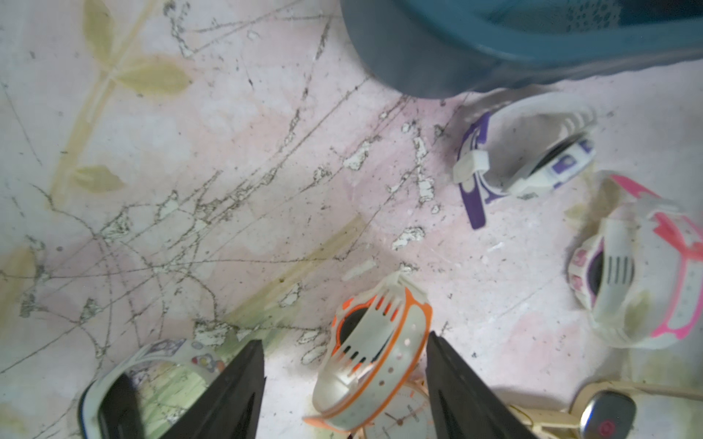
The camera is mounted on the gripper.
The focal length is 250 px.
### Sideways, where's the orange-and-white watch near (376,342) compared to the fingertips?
right 1.2 centimetres

